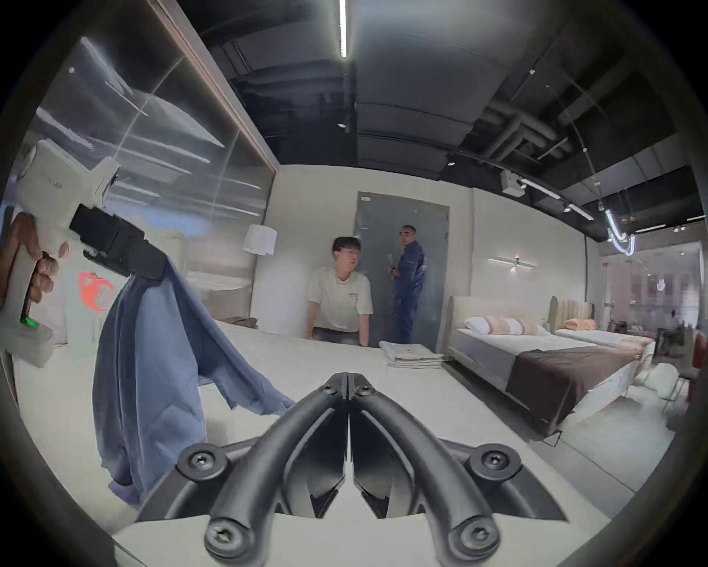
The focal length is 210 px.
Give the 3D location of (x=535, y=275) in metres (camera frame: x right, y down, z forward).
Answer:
(3.283, -0.171, 2.850)

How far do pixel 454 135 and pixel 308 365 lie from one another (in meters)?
2.685

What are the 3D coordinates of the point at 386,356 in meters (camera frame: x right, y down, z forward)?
(0.176, 0.391, 1.094)

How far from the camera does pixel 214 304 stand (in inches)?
77.61

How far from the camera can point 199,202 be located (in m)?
1.499

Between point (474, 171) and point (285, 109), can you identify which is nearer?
point (285, 109)

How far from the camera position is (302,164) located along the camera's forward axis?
293.7cm

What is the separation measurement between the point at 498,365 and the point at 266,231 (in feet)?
8.907

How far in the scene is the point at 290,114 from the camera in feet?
8.879

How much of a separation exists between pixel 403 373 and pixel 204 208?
2130 millimetres

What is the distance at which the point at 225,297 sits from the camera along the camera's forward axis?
218.1 centimetres

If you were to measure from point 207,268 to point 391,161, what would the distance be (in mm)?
2759

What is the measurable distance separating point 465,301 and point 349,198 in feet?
7.329

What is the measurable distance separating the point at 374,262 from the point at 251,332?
6.563ft

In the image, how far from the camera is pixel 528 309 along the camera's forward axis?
2.666 m

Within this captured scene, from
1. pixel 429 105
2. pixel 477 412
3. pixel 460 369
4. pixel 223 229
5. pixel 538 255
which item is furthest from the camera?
pixel 538 255

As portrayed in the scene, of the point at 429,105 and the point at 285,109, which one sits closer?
the point at 429,105

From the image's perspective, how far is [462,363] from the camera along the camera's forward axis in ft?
7.234

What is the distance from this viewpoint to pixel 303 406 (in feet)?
0.240

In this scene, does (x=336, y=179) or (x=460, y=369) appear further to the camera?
(x=336, y=179)

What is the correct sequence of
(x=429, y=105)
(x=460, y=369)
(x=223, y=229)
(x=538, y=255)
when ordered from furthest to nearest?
(x=538, y=255), (x=460, y=369), (x=223, y=229), (x=429, y=105)

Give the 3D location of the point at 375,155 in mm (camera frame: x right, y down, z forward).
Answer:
(306, -1839, 2621)

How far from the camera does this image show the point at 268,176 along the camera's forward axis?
2766mm
